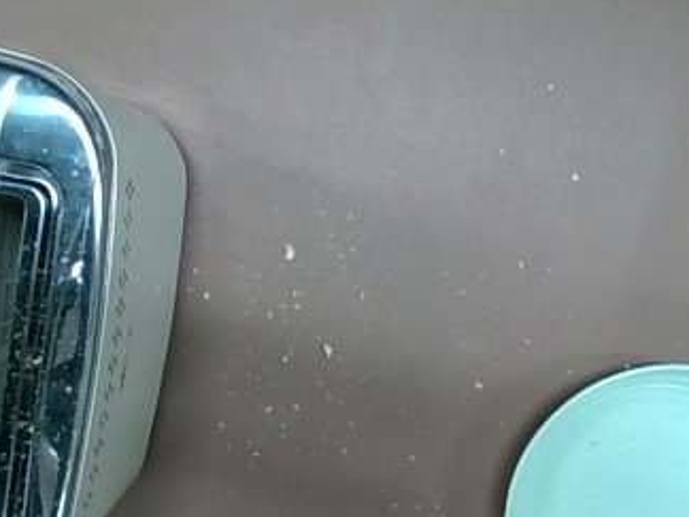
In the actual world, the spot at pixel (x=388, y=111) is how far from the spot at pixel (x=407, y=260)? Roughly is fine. about 91 mm
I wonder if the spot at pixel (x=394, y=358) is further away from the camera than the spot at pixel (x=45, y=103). yes
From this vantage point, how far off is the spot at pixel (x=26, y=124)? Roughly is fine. about 327 mm
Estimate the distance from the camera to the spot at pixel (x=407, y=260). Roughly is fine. about 516 mm
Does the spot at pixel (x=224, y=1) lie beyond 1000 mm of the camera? no
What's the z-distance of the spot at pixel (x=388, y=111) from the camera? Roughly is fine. about 511 mm
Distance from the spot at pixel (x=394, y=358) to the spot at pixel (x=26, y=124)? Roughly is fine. about 274 mm
